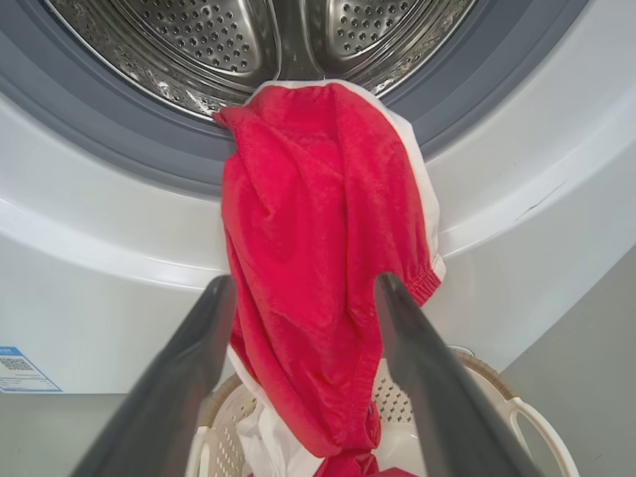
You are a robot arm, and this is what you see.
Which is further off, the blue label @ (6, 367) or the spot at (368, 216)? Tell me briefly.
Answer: Probably the blue label @ (6, 367).
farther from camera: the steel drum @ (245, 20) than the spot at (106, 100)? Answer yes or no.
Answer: yes
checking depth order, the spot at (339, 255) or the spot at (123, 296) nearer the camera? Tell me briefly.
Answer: Should be the spot at (339, 255).
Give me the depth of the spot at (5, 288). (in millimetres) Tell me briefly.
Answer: Close to 251 mm.
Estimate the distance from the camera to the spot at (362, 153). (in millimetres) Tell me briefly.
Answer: Roughly 197 mm from the viewpoint.
